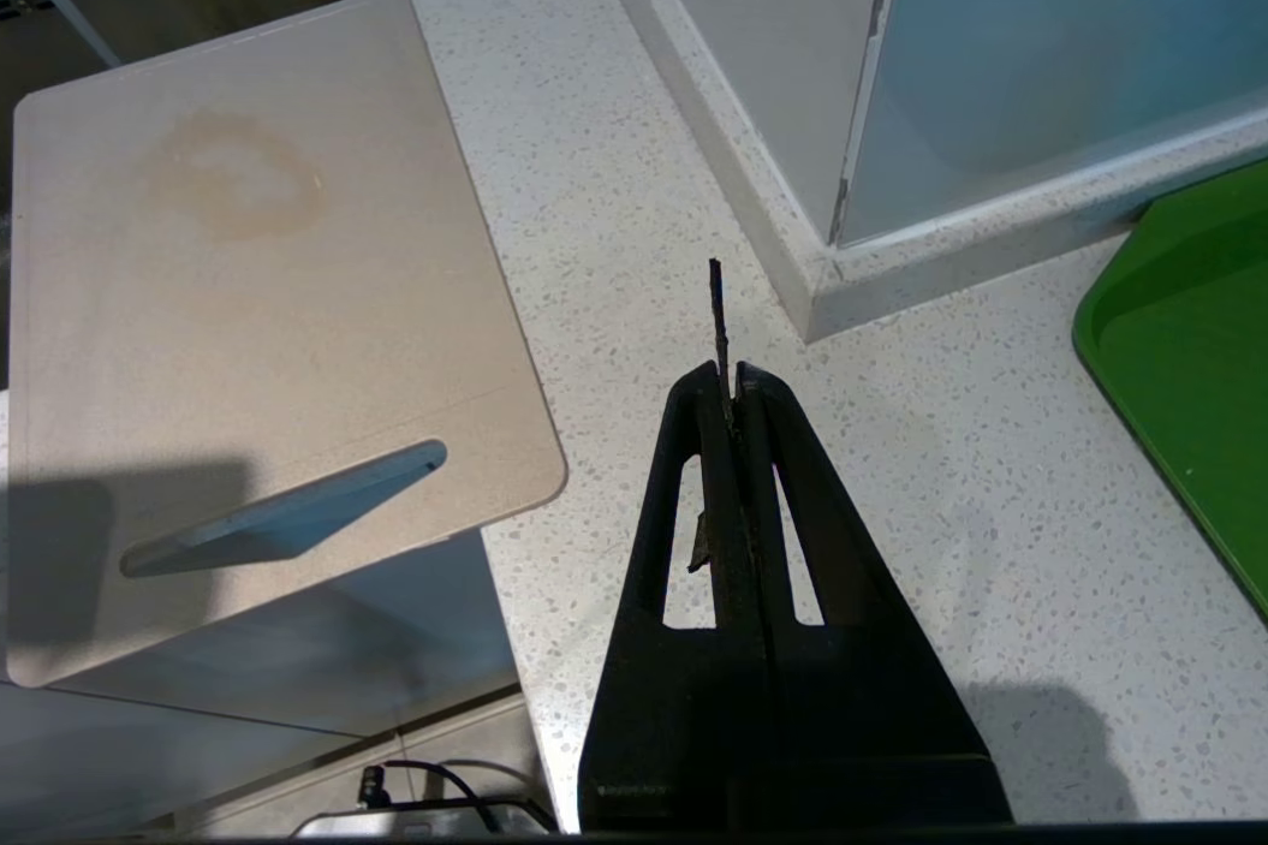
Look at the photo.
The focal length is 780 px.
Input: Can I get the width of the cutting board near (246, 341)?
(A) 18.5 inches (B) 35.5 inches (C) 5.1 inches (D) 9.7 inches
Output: D
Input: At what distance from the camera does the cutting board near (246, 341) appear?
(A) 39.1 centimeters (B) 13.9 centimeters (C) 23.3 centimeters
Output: A
